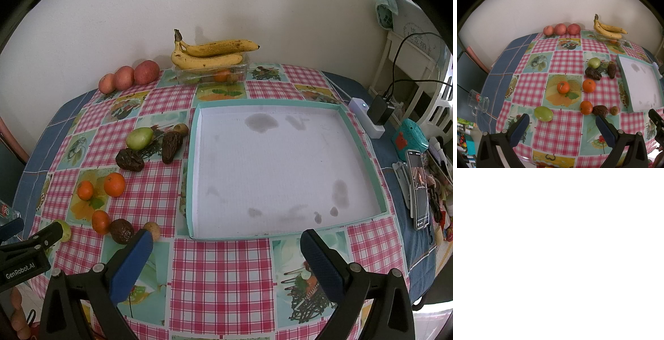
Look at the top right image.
(1) Let me know the depth of the green fruit at [543, 114]. Reply in plain English.
Solution: In camera coordinates, the green fruit at [543, 114] has a depth of 18.8 cm.
(2) Farther one, the spot at [596, 104] or the spot at [548, 54]? Reply in plain English.
Solution: From the camera's viewpoint, the farther of the spot at [596, 104] and the spot at [548, 54] is the spot at [548, 54].
(3) From where the camera sits, does the spot at [571, 62] lie nearer than the spot at [546, 104]?
Solution: no
(4) From where this photo was taken, how far away is the spot at [565, 62]? Reply in plain English.
Solution: The picture puts the spot at [565, 62] at a depth of 28.7 cm.
(5) depth from camera for the spot at [522, 101]
Reply in plain English.
Solution: The spot at [522, 101] has a depth from the camera of 24.3 cm.
(6) Tell me how far into the scene the spot at [563, 155] sits, measured from the camera. Reply in plain English.
Solution: From the lens, the spot at [563, 155] is about 15.4 cm away.
